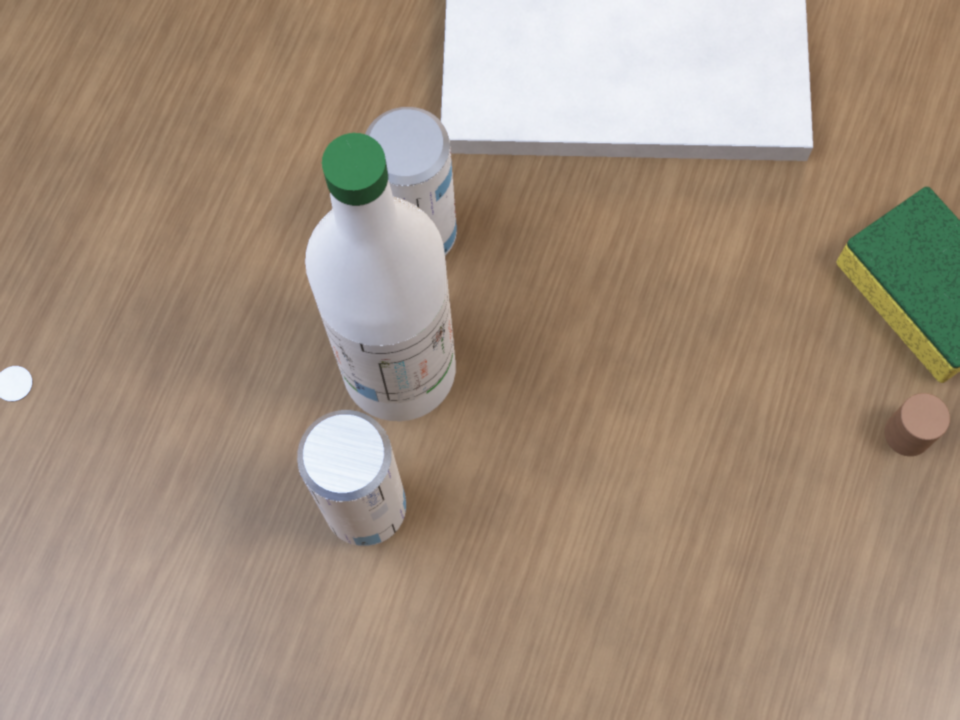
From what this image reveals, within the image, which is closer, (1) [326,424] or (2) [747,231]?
(1) [326,424]

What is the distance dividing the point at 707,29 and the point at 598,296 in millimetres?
212

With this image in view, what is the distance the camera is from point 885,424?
3.021 ft

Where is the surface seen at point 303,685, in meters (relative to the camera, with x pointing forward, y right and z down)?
(0.872, -0.110, 0.203)

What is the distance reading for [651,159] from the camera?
98.6 centimetres

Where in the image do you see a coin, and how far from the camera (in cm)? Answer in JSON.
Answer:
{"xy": [15, 383], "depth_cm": 93.7}

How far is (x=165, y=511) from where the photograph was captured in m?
0.91

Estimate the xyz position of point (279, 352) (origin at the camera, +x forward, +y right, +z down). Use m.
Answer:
(0.944, -0.135, -0.005)

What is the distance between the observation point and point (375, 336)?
2.529 ft

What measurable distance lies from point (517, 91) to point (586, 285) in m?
0.15

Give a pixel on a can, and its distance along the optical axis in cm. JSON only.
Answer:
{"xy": [353, 476], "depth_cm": 77.7}

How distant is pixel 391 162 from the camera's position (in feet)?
2.75

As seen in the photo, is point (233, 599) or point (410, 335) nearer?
point (410, 335)

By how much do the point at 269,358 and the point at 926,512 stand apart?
44.3 centimetres

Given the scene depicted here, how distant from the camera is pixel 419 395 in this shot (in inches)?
34.86

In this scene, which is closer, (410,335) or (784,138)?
(410,335)

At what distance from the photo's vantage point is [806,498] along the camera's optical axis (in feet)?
2.97

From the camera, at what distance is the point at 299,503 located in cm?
91.0

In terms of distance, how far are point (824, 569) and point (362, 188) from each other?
422 mm
